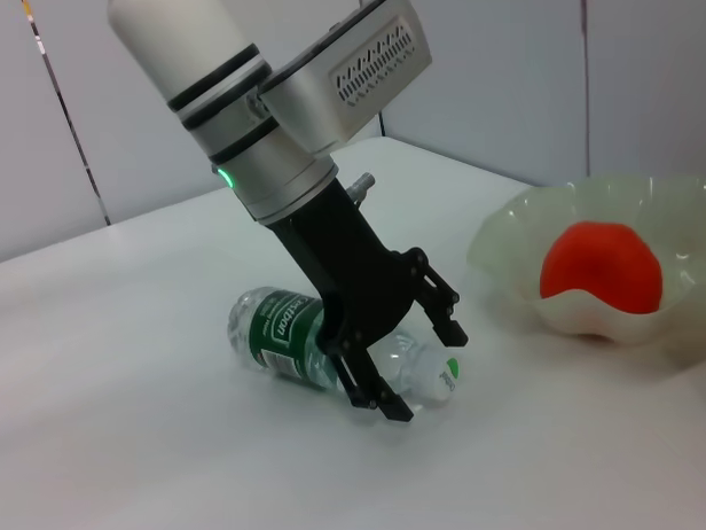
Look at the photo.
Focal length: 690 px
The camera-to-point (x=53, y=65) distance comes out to 0.81 m.
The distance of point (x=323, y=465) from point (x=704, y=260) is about 0.33 m.
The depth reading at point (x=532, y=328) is 0.53 m.
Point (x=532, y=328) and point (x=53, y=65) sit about 0.62 m from each other.
